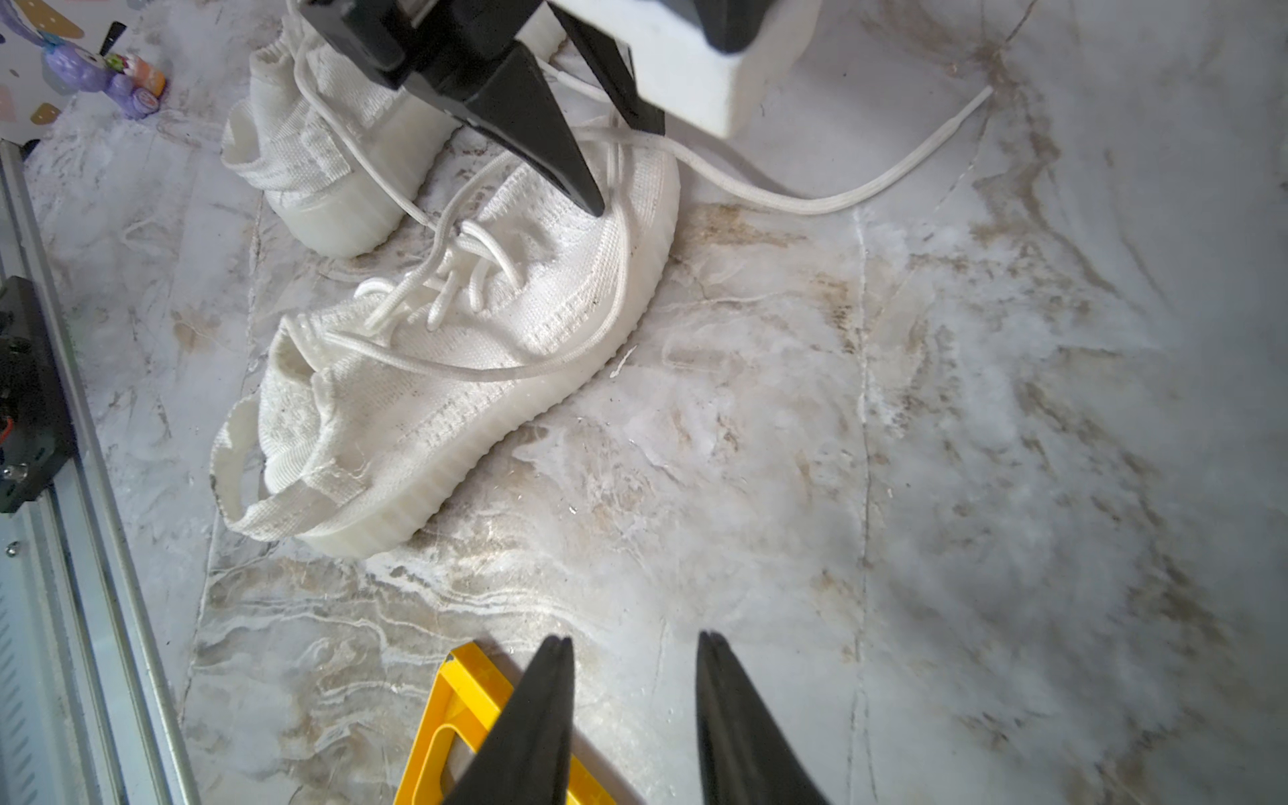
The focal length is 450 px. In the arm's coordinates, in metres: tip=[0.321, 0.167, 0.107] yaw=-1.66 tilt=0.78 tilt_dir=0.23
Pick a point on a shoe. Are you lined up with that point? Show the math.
Shoe: at (373, 417)
Where the gripper would land if it went straight down: (704, 598)
Gap right in the picture: about -0.117 m
Gap up in the picture: about 0.063 m
Picture right, in the arm's axes = (cos(yaw), sin(yaw)) = (cos(-1.66), sin(-1.66)) = (-0.089, -0.996)
Picture up, in the arm's axes = (-sin(yaw), cos(yaw)) = (0.996, -0.089)
Move = gap right * picture right + gap up * picture up = -0.117 * (-0.089, -0.996) + 0.063 * (0.996, -0.089) = (0.073, 0.111) m
Goal = tip + move = (0.321, 0.167) + (0.073, 0.111) = (0.394, 0.278) m
Length of the move = sqrt(0.073^2 + 0.111^2) = 0.133 m
Lined up (within 0.02 m)? 0.133 >= 0.02, so no
